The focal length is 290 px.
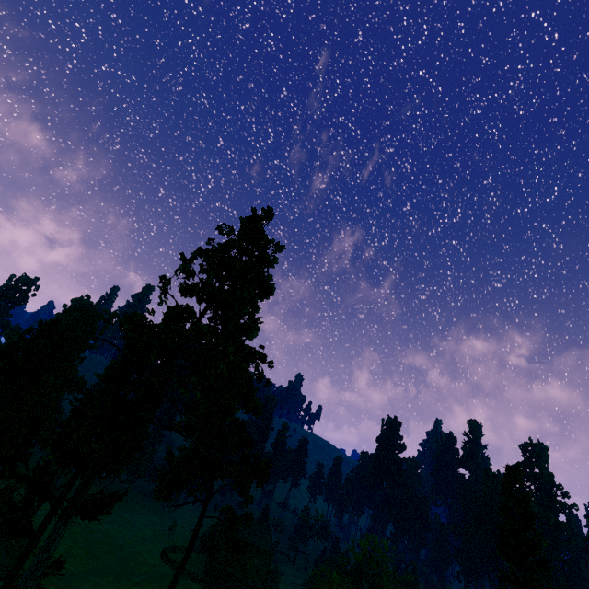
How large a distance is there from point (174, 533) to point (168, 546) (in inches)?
580

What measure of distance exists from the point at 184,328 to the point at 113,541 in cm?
6218

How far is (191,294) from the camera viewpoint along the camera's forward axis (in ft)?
92.5

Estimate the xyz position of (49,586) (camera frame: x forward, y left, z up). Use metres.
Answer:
(38.19, 31.80, -37.89)

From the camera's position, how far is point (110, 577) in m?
44.7

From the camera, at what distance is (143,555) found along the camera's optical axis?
5331 cm

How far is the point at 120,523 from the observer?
68312 mm

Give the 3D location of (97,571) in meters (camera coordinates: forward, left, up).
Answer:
(45.41, 30.44, -42.64)

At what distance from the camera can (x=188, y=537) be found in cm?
7550

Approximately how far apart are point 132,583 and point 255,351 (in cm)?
4405

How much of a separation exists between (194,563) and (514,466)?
226ft

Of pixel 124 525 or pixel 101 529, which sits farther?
pixel 124 525

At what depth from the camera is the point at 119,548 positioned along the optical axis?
5581cm

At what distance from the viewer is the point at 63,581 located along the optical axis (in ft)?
132

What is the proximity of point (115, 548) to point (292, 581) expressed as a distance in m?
45.1

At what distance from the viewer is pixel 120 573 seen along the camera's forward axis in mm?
46125

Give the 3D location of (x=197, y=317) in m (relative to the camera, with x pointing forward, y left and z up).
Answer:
(29.06, 9.58, -2.32)

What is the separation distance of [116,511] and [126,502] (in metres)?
6.05

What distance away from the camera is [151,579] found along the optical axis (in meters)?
47.0
